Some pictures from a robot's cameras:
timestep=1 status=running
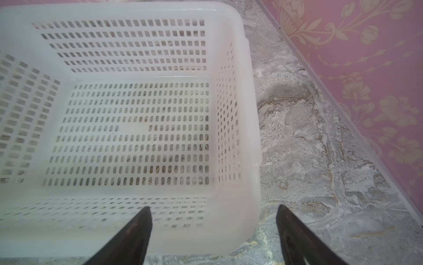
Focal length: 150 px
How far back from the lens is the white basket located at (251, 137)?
5.6 in.
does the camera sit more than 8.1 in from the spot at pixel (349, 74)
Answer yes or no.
Yes.
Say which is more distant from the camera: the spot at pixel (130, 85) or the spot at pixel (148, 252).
The spot at pixel (130, 85).
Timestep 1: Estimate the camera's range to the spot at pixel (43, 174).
9.2 in.
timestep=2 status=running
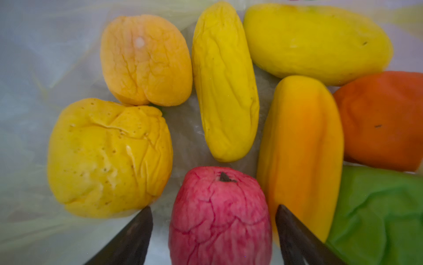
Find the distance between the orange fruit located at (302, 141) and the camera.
3.9 in.
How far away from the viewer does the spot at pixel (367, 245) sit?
3.4 in.
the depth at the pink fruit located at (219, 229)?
3.0 in.
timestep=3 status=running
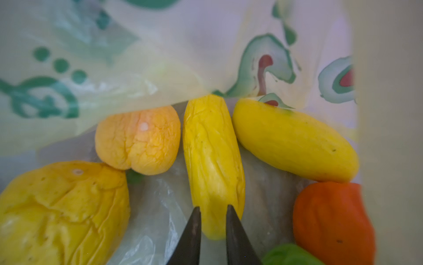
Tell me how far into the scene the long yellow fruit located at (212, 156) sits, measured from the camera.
4.5 in.
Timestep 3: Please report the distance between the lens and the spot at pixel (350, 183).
4.8 in.
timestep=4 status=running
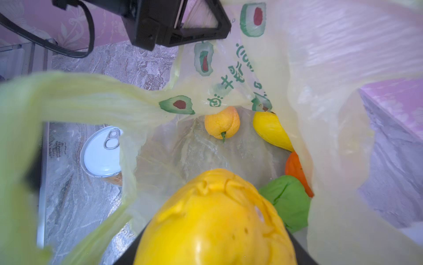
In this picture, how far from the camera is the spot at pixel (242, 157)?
11.2 in.
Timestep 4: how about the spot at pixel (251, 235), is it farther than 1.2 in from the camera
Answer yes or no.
Yes.
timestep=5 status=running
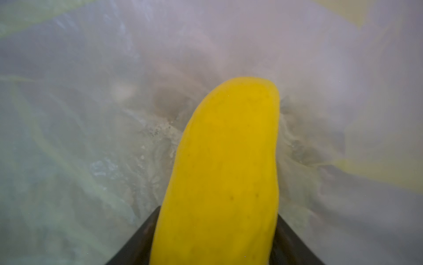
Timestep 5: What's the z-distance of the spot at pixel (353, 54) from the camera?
5.0 in.
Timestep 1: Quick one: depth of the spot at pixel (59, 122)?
10.2 in.
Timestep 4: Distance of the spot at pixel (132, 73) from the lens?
14.8 in.
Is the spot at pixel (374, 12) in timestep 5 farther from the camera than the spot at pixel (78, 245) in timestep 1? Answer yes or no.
Yes.
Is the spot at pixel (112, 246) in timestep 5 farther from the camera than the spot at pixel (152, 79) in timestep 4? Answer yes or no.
No.
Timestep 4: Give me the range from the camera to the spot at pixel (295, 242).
2.6 in.
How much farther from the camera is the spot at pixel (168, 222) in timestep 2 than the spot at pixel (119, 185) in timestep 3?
1.2 in.
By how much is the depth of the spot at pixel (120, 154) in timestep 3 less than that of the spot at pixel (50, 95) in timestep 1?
6.1 in.
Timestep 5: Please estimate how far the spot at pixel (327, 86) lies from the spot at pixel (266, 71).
2.0 in.
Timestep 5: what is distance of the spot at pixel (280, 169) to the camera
4.2 in.
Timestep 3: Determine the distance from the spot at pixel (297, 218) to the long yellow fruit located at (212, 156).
3.6 in.
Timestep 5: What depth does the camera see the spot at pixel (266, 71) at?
4.9 in.
